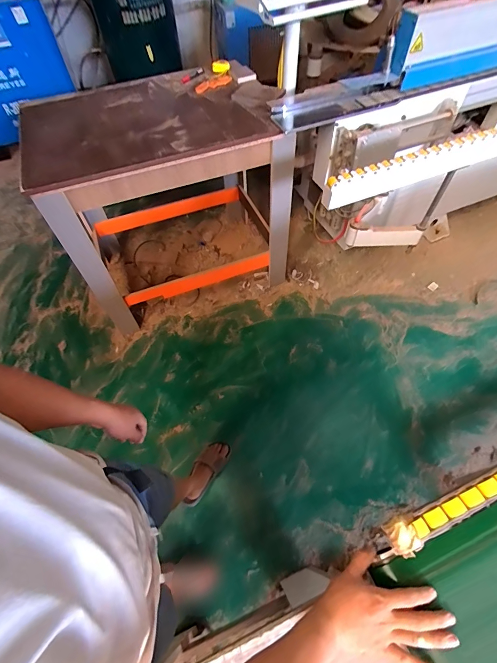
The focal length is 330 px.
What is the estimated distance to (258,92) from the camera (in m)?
1.315

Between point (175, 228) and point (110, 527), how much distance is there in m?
1.985

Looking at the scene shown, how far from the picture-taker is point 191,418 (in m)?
1.507

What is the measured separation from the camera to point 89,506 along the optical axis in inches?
14.65

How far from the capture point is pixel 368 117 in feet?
4.242

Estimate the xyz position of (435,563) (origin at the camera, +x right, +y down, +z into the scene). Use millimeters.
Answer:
(298, 369, 521)

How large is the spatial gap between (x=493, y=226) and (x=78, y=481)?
262.0 cm

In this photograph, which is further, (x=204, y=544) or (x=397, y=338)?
(x=397, y=338)

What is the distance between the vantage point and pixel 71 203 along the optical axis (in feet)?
3.786

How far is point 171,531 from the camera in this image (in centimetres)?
128.2

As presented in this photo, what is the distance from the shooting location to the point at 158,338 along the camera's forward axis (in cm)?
172.8

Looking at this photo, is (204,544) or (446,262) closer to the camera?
(204,544)

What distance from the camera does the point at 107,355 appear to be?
169.1 cm

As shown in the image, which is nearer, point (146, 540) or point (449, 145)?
point (146, 540)

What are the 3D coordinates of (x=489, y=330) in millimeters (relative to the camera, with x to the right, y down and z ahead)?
(1241, -7, 1681)

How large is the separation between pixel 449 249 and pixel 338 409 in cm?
129.7

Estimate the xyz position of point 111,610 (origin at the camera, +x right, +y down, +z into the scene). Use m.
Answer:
(-0.147, 0.300, 0.352)

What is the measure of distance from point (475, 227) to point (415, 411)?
1.406m

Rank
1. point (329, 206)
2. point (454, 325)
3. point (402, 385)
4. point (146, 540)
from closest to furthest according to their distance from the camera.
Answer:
1. point (146, 540)
2. point (329, 206)
3. point (402, 385)
4. point (454, 325)

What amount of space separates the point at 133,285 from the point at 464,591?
6.251 ft

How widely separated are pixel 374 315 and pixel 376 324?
53 mm

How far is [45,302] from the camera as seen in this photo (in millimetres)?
1960

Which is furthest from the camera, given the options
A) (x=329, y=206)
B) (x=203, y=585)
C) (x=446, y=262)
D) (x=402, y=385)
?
(x=446, y=262)
